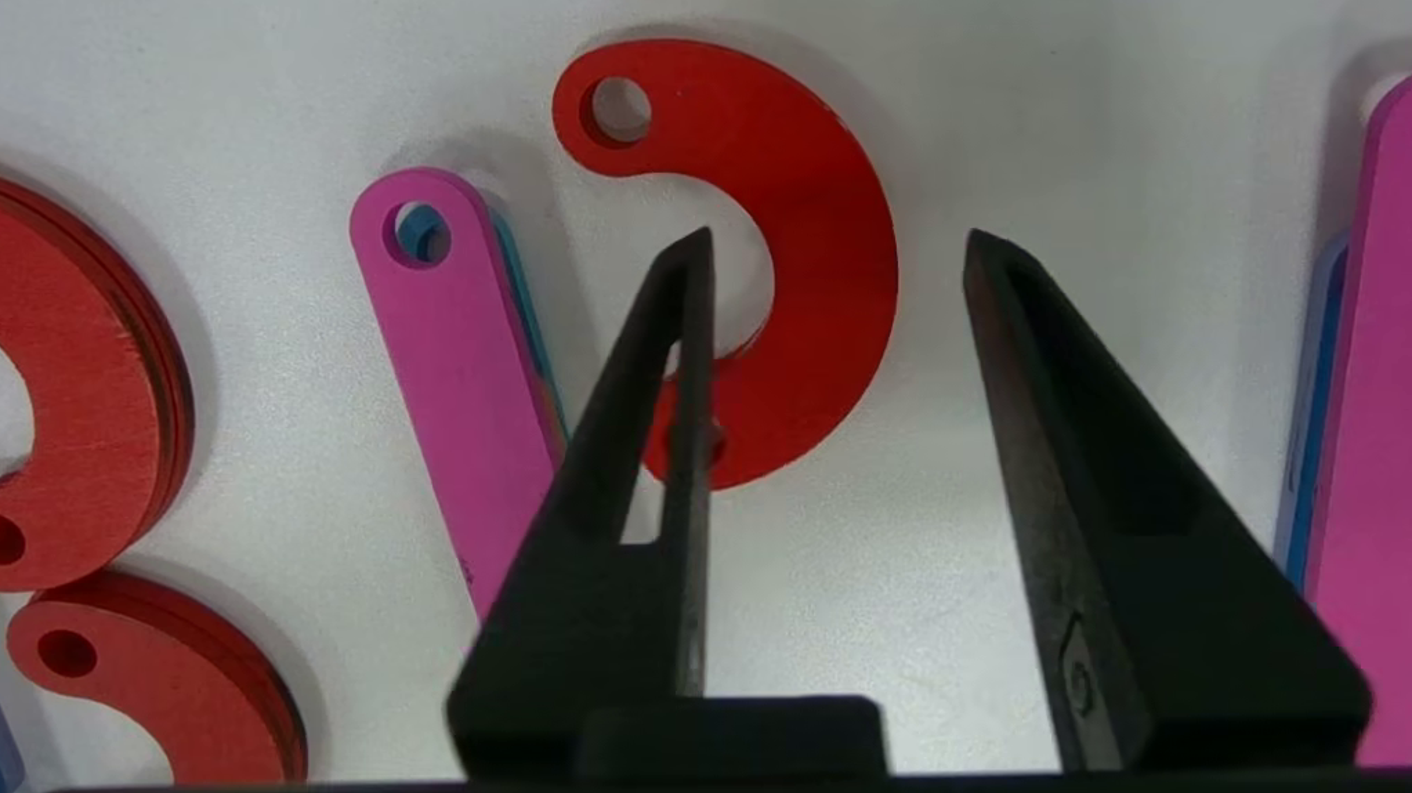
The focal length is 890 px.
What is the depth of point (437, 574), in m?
0.15
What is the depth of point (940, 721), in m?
0.16
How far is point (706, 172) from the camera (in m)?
0.13
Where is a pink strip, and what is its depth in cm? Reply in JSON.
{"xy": [445, 306], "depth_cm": 12.9}
